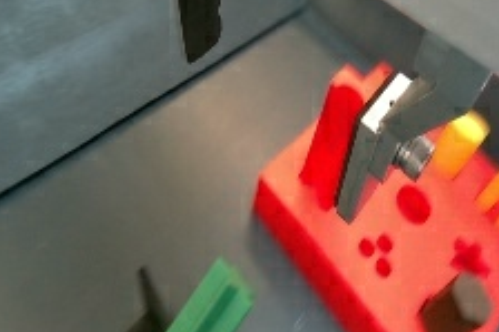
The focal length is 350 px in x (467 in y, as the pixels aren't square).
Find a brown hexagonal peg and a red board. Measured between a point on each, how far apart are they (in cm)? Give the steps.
Brown hexagonal peg: pixel (464, 306), depth ~ 26.4 cm
Red board: pixel (375, 272), depth ~ 32.2 cm
Difference across the image ~ 4.9 cm
Depth difference = 32.2 - 26.4 = 5.8 cm
Straight-line distance = sqrt(difference across the image**2 + depth difference**2) = sqrt(4.9**2 + 5.8**2) = 7.6 cm
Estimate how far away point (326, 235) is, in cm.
33.3
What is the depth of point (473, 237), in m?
0.36
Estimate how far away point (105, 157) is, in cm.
39.3
